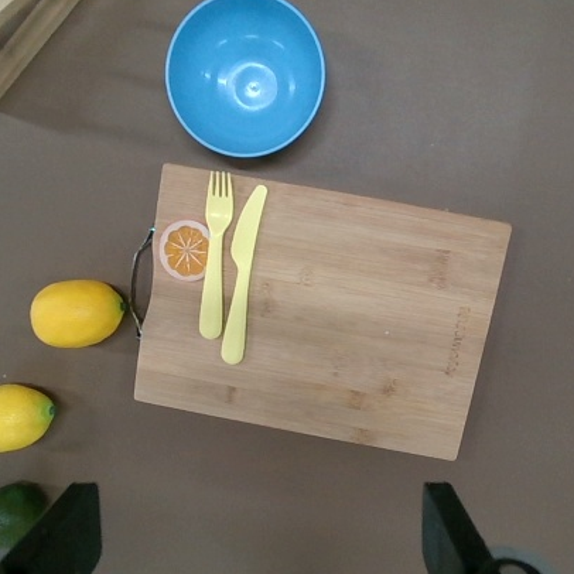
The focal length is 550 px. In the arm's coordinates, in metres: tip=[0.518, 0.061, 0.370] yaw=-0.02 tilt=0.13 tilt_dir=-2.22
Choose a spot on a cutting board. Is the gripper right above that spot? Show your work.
Cutting board: pixel (372, 294)
Where the gripper would land: (315, 279)
Error right in the image ≈ 0.054 m
Error up in the image ≈ -0.016 m
Image right, in the arm's axes = (cos(yaw), sin(yaw)) = (cos(-0.02), sin(-0.02)) = (1.000, -0.020)
Image up, in the arm's axes = (-sin(yaw), cos(yaw)) = (0.020, 1.000)
Move = error right × image right + error up × image up = 0.054 × (1.000, -0.020) + (-0.016) × (0.020, 1.000) = (0.054, -0.017) m
New position = tip + move = (0.518, 0.061) + (0.054, -0.017) = (0.572, 0.044) m
Length of the move = √(0.054² + (-0.017)²) = 0.057 m
Lined up (within 0.02 m)? 0.057 ≥ 0.02, so no
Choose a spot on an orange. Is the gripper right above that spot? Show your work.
Orange: pixel (184, 239)
Where the gripper would land: (315, 279)
Error right in the image ≈ -0.124 m
Error up in the image ≈ 0.040 m
Image right, in the arm's axes = (cos(yaw), sin(yaw)) = (cos(-0.02), sin(-0.02)) = (1.000, -0.020)
Image up, in the arm's axes = (-sin(yaw), cos(yaw)) = (0.020, 1.000)
Move = error right × image right + error up × image up = -0.124 × (1.000, -0.020) + 0.040 × (0.020, 1.000) = (-0.123, 0.042) m
New position = tip + move = (0.518, 0.061) + (-0.123, 0.042) = (0.395, 0.103) m
Length of the move = √((-0.123)² + 0.042²) = 0.130 m
Lined up (within 0.02 m)? 0.130 ≥ 0.02, so no
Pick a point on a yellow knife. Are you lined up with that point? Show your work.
Yellow knife: pixel (246, 225)
Where the gripper would land: (315, 279)
Error right in the image ≈ -0.063 m
Error up in the image ≈ 0.052 m
Image right, in the arm's axes = (cos(yaw), sin(yaw)) = (cos(-0.02), sin(-0.02)) = (1.000, -0.020)
Image up, in the arm's axes = (-sin(yaw), cos(yaw)) = (0.020, 1.000)
Move = error right × image right + error up × image up = -0.063 × (1.000, -0.020) + 0.052 × (0.020, 1.000) = (-0.062, 0.053) m
New position = tip + move = (0.518, 0.061) + (-0.062, 0.053) = (0.456, 0.114) m
Length of the move = √((-0.062)² + 0.053²) = 0.082 m
Lined up (within 0.02 m)? 0.082 ≥ 0.02, so no
